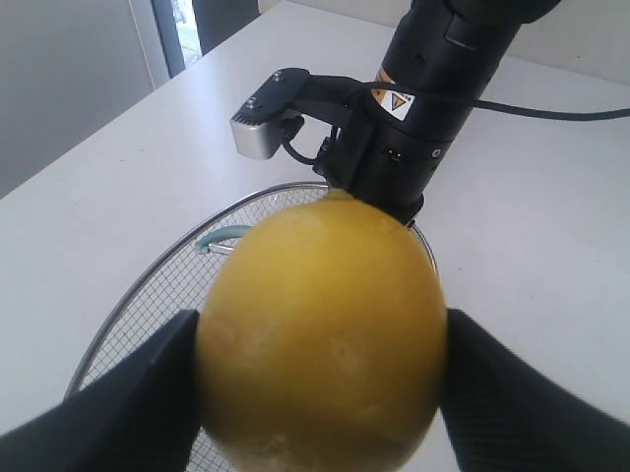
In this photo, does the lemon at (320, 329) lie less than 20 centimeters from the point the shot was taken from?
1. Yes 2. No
1
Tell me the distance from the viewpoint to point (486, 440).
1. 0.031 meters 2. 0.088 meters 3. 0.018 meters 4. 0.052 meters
2
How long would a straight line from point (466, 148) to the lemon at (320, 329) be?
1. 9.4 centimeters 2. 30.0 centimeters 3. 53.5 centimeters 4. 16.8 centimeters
3
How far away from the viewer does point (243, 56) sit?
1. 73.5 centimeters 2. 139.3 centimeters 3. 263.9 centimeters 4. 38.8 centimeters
1
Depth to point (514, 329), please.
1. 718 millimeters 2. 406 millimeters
2
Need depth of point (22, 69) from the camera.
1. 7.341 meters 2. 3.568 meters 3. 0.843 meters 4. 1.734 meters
3
